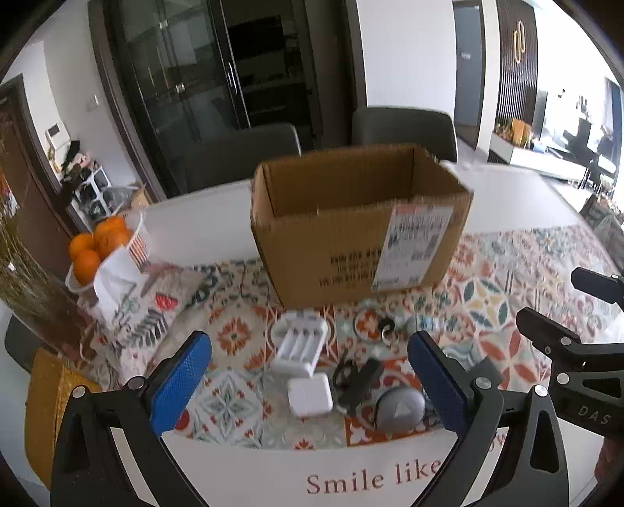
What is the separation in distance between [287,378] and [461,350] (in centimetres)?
22.4

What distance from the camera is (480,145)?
2.10m

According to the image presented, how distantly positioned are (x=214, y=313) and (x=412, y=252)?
0.29m

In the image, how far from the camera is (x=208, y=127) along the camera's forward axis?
126.1cm

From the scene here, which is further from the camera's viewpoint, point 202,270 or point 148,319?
point 202,270

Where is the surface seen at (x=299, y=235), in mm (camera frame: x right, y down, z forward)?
(-9, -27, 222)

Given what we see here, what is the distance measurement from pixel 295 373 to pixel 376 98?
4.666 ft

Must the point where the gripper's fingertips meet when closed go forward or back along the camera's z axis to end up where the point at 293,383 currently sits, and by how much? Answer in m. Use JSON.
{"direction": "forward", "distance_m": 0.104}

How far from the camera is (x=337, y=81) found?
118.3cm

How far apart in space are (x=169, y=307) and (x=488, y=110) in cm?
318.0

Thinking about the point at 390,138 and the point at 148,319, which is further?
the point at 390,138

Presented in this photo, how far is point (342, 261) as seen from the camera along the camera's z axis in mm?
255

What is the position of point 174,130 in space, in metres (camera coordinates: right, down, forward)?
(-0.899, -0.904, 1.231)

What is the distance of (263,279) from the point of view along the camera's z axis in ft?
1.22

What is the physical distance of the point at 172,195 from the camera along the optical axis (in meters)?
1.60

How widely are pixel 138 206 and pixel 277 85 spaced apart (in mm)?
2306

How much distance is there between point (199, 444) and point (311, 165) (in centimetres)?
39.9

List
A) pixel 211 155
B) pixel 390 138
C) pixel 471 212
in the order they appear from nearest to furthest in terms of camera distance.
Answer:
pixel 471 212 → pixel 211 155 → pixel 390 138

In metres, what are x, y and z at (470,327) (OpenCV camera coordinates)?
(0.220, 0.085, 0.266)

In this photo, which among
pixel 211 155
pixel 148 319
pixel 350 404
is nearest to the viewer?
pixel 350 404

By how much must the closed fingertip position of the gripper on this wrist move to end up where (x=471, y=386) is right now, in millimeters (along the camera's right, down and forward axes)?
(58, 8, -68)

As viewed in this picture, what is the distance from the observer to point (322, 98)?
1280 mm

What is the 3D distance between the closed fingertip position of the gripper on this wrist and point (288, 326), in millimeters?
187

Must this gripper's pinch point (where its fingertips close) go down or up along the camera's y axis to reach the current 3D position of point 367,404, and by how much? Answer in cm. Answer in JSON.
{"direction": "down", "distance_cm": 12.1}

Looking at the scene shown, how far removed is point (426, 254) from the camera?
10.38 inches

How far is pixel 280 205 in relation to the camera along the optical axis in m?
0.36
